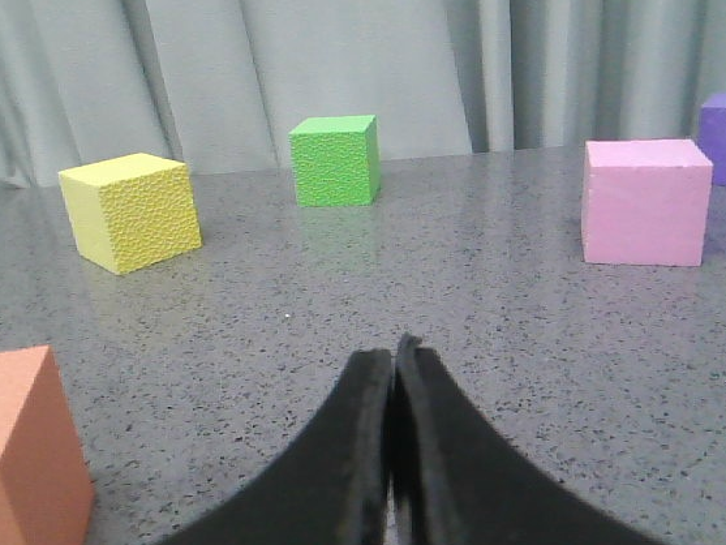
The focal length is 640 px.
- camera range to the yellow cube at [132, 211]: 404 mm
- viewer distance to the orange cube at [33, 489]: 173 mm
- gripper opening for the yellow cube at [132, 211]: 81 mm
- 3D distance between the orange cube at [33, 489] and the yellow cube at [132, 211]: 254 mm
